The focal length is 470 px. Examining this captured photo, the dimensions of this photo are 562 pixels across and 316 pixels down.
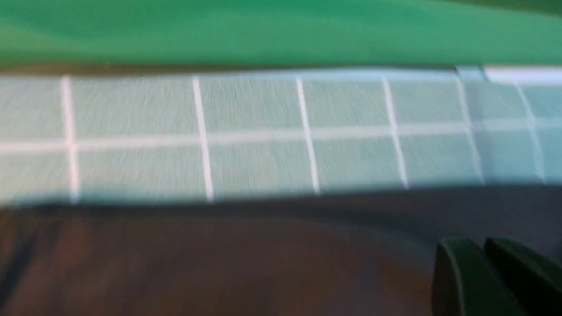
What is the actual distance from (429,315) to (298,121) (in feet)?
0.353

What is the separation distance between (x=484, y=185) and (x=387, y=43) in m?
0.092

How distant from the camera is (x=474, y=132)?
0.809 ft

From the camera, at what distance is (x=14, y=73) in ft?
0.557

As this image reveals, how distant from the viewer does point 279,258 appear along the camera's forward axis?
0.195 metres

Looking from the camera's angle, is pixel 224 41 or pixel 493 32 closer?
pixel 224 41

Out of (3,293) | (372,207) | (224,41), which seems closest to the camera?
(3,293)

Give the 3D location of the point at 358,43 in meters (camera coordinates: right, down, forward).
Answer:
(0.035, -0.052, 0.211)

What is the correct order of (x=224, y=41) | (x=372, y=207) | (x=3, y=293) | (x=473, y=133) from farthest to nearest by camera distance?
(x=473, y=133) > (x=372, y=207) > (x=224, y=41) > (x=3, y=293)

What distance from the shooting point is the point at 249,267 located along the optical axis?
19.0cm

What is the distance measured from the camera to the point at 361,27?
0.682 feet

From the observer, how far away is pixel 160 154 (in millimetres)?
184

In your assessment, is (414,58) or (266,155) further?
(414,58)

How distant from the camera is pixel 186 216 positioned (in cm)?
18.4

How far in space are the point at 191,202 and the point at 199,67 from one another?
0.056 metres

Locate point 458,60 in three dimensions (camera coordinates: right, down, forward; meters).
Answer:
(0.093, -0.051, 0.243)

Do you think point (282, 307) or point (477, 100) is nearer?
point (282, 307)

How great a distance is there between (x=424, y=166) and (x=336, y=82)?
0.061 m

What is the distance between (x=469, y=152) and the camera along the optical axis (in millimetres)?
243

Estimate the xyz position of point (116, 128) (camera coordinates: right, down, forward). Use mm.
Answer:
(-62, -11, 180)

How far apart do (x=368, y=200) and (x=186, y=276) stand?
0.287ft

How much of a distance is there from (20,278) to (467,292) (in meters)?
0.142

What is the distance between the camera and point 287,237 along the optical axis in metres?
0.198
